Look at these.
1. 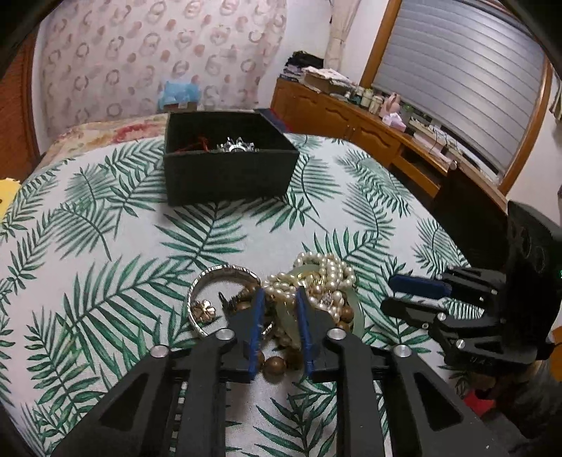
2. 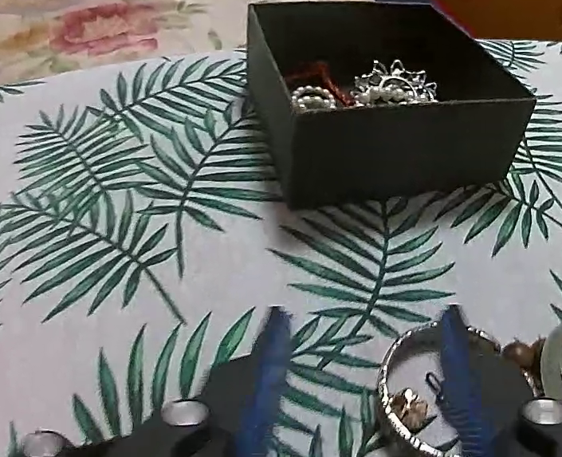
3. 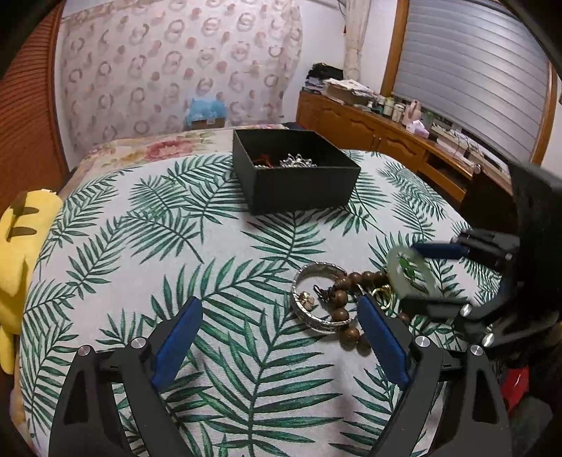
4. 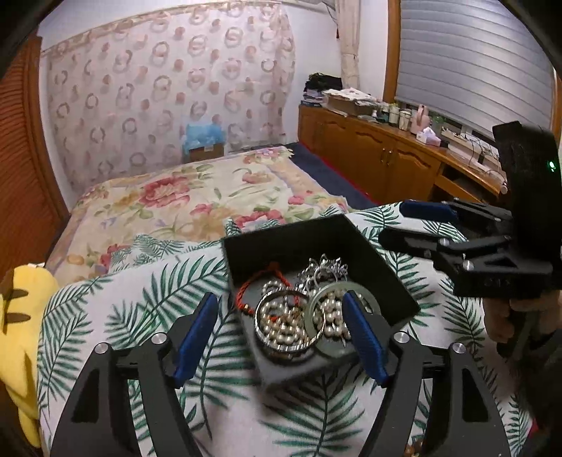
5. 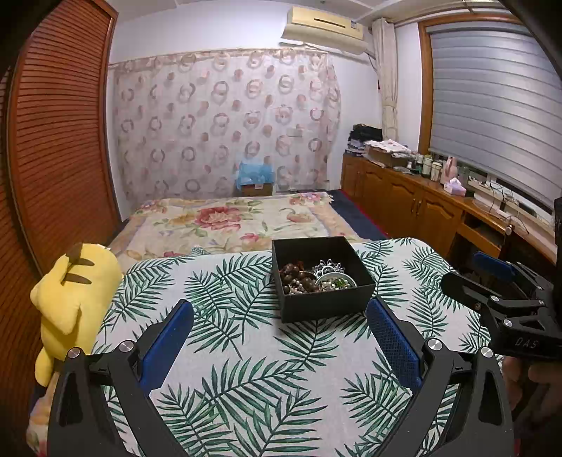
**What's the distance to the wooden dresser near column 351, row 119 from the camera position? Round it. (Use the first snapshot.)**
130cm

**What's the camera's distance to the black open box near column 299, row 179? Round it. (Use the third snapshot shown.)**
21cm

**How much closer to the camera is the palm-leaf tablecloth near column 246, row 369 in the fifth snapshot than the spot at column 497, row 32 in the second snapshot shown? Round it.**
134cm

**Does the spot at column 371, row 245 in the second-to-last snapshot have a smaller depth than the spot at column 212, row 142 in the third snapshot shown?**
yes

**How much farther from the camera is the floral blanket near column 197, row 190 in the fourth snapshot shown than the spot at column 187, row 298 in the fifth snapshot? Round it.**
63cm

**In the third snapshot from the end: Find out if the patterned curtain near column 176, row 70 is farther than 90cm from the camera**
yes

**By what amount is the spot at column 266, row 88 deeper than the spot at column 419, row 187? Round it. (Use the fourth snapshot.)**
53cm

